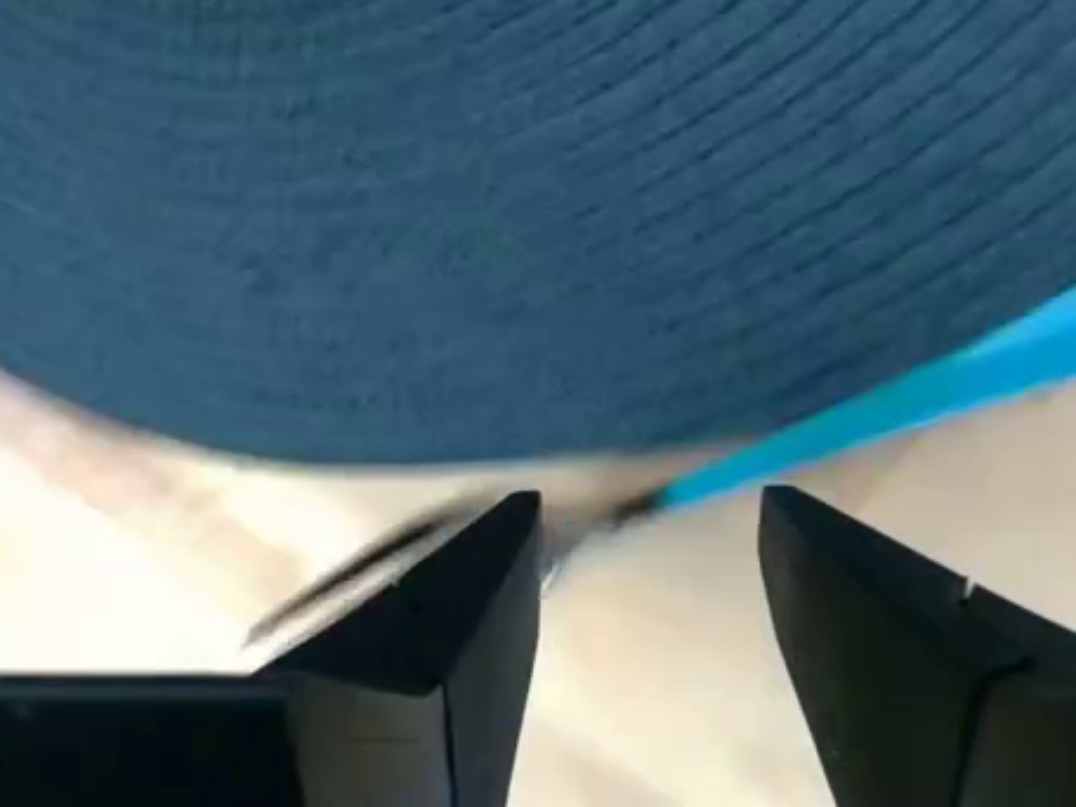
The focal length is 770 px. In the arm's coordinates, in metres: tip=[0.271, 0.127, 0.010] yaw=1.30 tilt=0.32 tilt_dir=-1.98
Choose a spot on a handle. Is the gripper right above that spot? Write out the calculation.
Handle: at (1020, 345)
Spot straight below the gripper: (672, 466)
Gap right in the image ≈ 0.048 m
Gap up in the image ≈ 0.025 m
Image right, in the arm's axes = (cos(yaw), sin(yaw)) = (cos(1.30), sin(1.30)) = (0.267, 0.964)
Image up, in the arm's axes = (-sin(yaw), cos(yaw)) = (-0.964, 0.267)
Move = gap right * image right + gap up * image up = 0.048 * (0.267, 0.964) + 0.025 * (-0.964, 0.267) = (-0.011, 0.053) m
New position = tip + move = (0.271, 0.127) + (-0.011, 0.053) = (0.260, 0.180) m
Distance to move = sqrt((-0.011)^2 + 0.053^2) = 0.054 m
Lined up (within 0.02 m)? 0.054 >= 0.02, so no
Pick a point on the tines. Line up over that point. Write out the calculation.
Tines: at (371, 565)
Spot straight below the gripper: (672, 466)
Gap right in the image ≈ -0.058 m
Gap up in the image ≈ -0.029 m
Image right, in the arm's axes = (cos(yaw), sin(yaw)) = (cos(1.30), sin(1.30)) = (0.267, 0.964)
Image up, in the arm's axes = (-sin(yaw), cos(yaw)) = (-0.964, 0.267)
Move = gap right * image right + gap up * image up = -0.058 * (0.267, 0.964) + (-0.029) * (-0.964, 0.267) = (0.012, -0.064) m
New position = tip + move = (0.271, 0.127) + (0.012, -0.064) = (0.283, 0.063) m
Distance to move = sqrt(0.012^2 + (-0.064)^2) = 0.065 m
Lined up already (within 0.02 m)? 0.065 >= 0.02, so no
